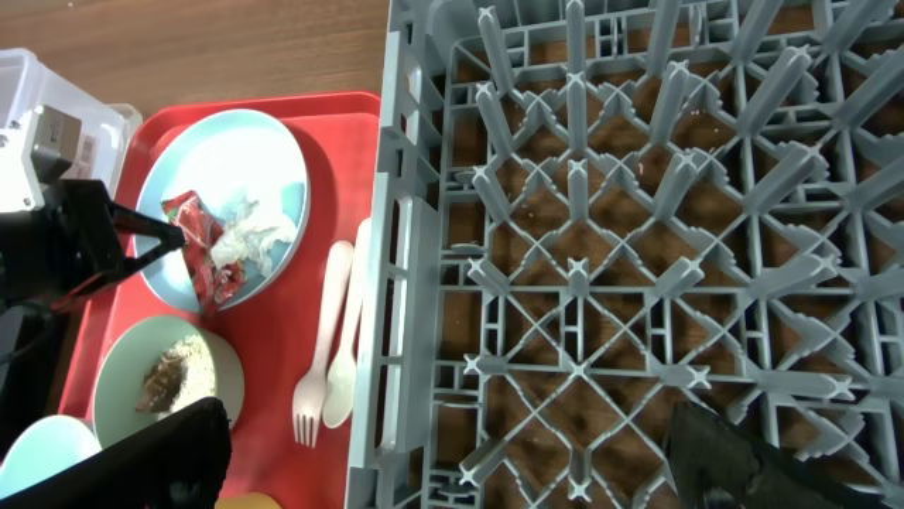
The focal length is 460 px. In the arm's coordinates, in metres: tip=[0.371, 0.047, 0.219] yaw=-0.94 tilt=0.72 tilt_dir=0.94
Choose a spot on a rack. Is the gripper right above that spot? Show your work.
Rack: at (593, 214)
Going straight down, the gripper lands at: (534, 386)
Gap right in the image ~ 0.045 m
Gap up in the image ~ 0.114 m
Image right, in the arm's axes = (cos(yaw), sin(yaw)) = (cos(-0.94), sin(-0.94)) = (0.590, -0.808)
Image up, in the arm's axes = (-sin(yaw), cos(yaw)) = (0.808, 0.590)
Move = gap right * image right + gap up * image up = 0.045 * (0.590, -0.808) + 0.114 * (0.808, 0.590) = (0.119, 0.031) m
New position = tip + move = (0.371, 0.047) + (0.119, 0.031) = (0.490, 0.078) m
Distance to move = sqrt(0.119**2 + 0.031**2) = 0.123 m
Lined up (within 0.02 m)? 0.123 >= 0.02, so no
